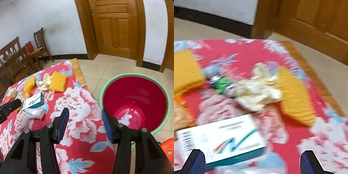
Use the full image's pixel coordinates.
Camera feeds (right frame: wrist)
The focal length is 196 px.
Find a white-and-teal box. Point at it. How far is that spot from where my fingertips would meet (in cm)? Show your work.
Where the fingertips would meet: at (254, 153), depth ≈ 13.1 cm
White-and-teal box: at (224, 140), depth ≈ 20.7 cm
Ahead = object depth - fingertip depth = 20.7 - 13.1 = 7.6 cm
Right of the fingertips ≈ -3.3 cm
Down from the fingertips ≈ 0.5 cm
Distance = √(ahead² + right² + down²) = √(7.6² + (-3.3)² + 0.5²) = 8.3 cm
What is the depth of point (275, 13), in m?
1.507
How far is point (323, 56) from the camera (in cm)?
154.5
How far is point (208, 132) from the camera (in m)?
0.210
